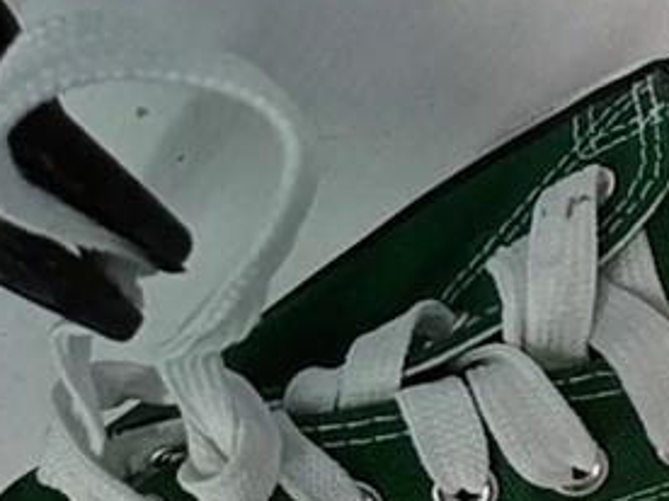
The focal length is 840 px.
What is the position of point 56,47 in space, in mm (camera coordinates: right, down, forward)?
(-24, -18, 69)

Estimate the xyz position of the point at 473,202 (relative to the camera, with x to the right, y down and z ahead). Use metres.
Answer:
(0.026, -0.009, 0.155)

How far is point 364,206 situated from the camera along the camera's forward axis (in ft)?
0.654

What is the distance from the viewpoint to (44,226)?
0.073 m

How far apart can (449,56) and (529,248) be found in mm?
86

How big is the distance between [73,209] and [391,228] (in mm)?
94

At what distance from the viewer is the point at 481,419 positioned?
0.118 m

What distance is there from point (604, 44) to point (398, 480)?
0.365 ft

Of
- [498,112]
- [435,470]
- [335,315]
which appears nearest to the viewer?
[435,470]

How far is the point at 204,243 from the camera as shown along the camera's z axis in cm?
21.9

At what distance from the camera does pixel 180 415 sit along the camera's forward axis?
134 millimetres

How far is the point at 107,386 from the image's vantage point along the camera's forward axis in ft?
0.440

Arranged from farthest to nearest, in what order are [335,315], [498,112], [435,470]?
[498,112], [335,315], [435,470]

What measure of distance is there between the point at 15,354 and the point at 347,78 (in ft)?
0.433

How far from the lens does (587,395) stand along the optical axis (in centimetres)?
11.7

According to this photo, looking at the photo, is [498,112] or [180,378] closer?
[180,378]

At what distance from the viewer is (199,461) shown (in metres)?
0.121

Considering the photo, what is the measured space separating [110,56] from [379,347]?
2.70 inches

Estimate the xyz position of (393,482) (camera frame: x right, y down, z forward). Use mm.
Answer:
(9, 35, 122)

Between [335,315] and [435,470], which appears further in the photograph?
[335,315]

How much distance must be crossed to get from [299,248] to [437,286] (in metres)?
0.060

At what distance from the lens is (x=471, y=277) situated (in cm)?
14.6
